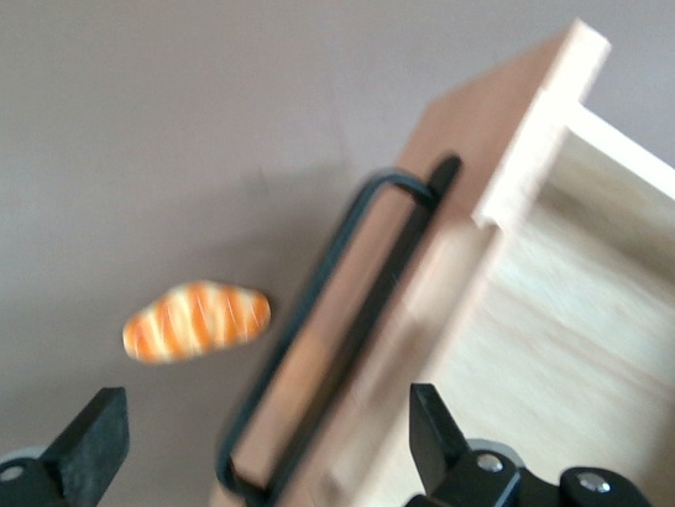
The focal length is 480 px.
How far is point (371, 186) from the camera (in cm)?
22.3
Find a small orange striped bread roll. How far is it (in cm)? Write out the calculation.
Position in the image: (199, 320)
Edges: (123, 339), (267, 299)
Apparent span = sqrt((267 - 123)^2 + (339 - 299)^2) = 149 px
True span ≈ 13.2 cm
Distance from the camera = focal length * true span / apparent span = 480 * 13.2 / 149 = 42.5 cm
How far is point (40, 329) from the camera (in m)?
0.429
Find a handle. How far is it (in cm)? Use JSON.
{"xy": [293, 330], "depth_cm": 21.2}
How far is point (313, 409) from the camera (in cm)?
21.2
